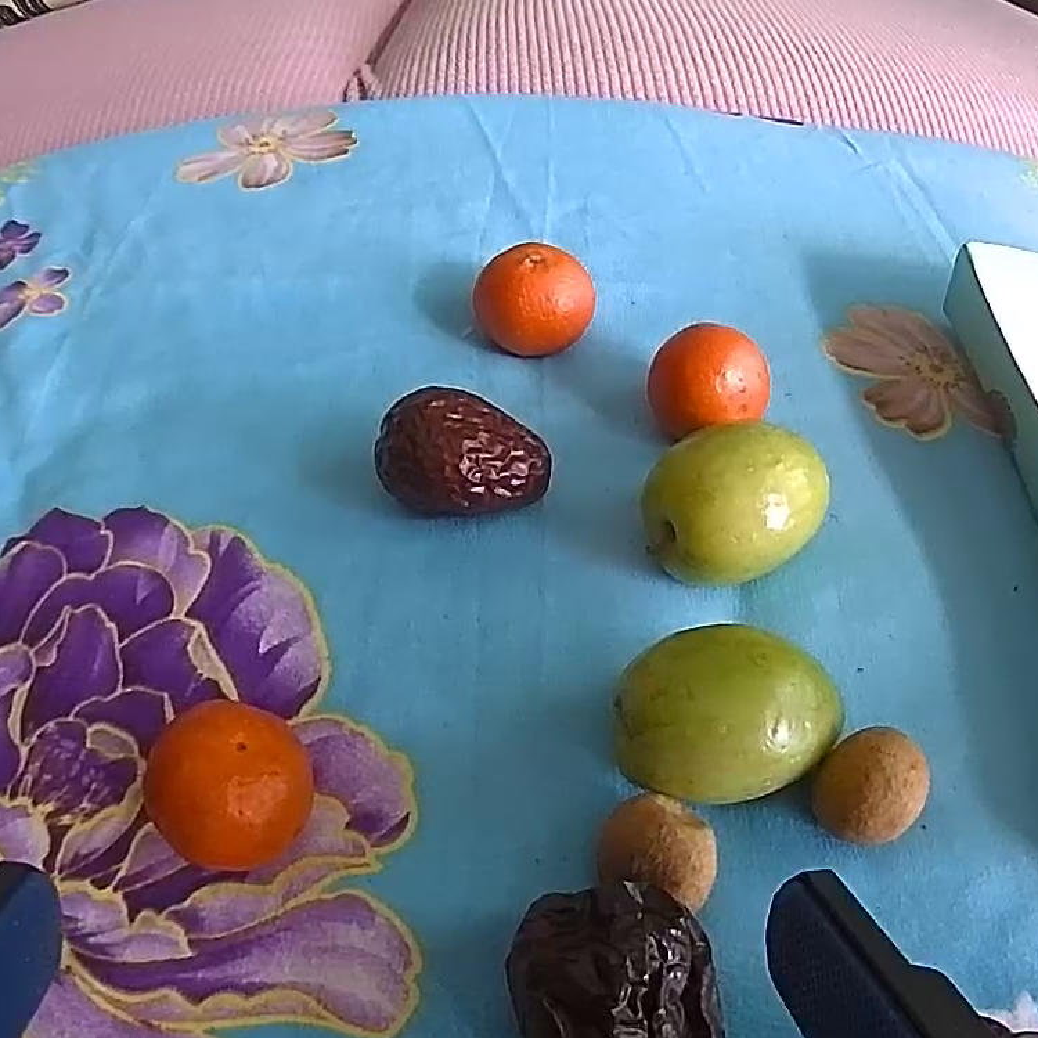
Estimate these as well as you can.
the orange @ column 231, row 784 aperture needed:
3.4 cm
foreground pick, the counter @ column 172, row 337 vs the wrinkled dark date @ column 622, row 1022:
The wrinkled dark date
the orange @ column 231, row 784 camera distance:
16.1 cm
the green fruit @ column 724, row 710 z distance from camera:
15.4 cm
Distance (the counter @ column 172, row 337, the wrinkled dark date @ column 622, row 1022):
25.9 cm
